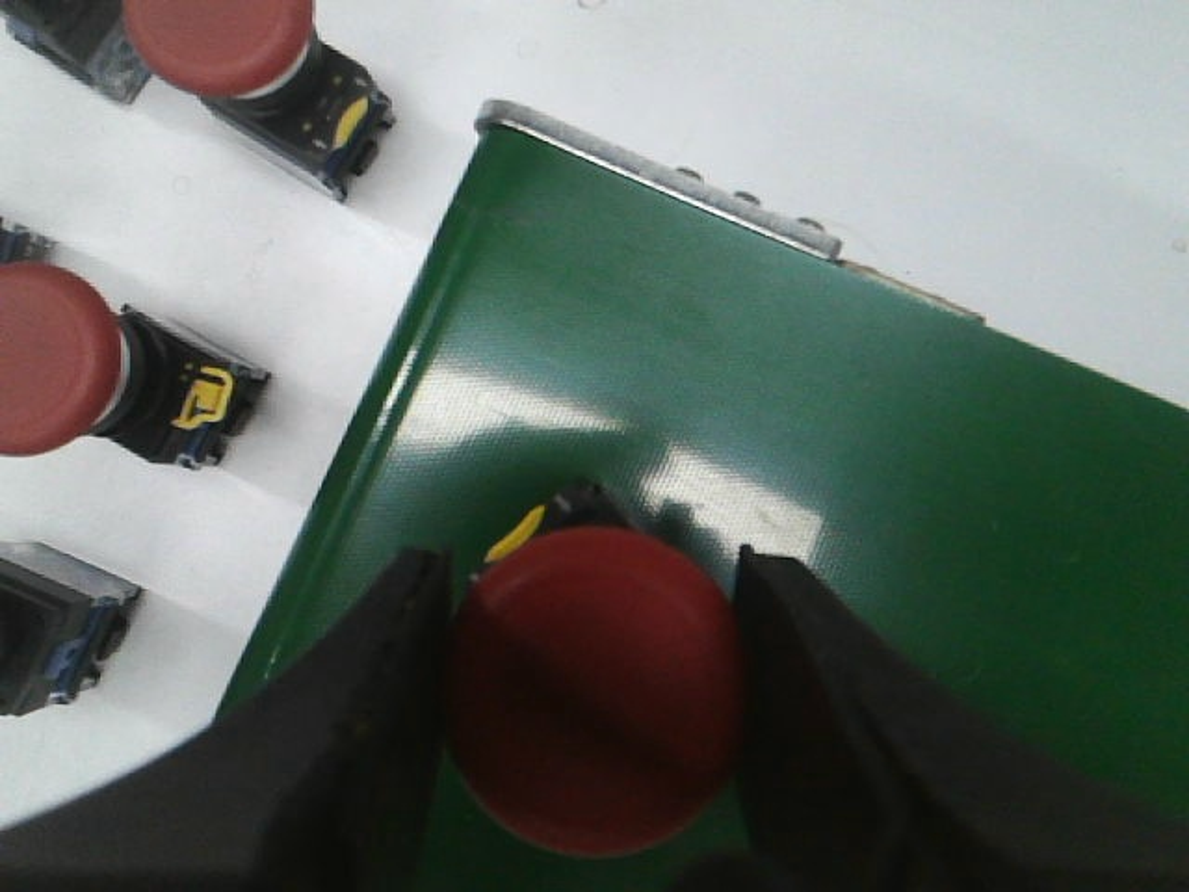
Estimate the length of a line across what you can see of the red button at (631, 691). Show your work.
Real size ≈ 3.6 cm
Edges: (446, 691), (742, 691)
Size in the image = 742 − 446 = 296 px
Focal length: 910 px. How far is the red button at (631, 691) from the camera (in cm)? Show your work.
Distance from the camera = focal length × real size / size in the image = 910 × 3.6 / 296 = 11.1 cm
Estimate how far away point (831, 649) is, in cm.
9.5
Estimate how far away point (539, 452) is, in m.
0.180
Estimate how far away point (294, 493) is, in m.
0.248
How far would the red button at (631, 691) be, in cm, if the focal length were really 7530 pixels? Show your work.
Distance from the camera = focal length × real size / size in the image = 7530 × 3.6 / 296 = 91.6 cm
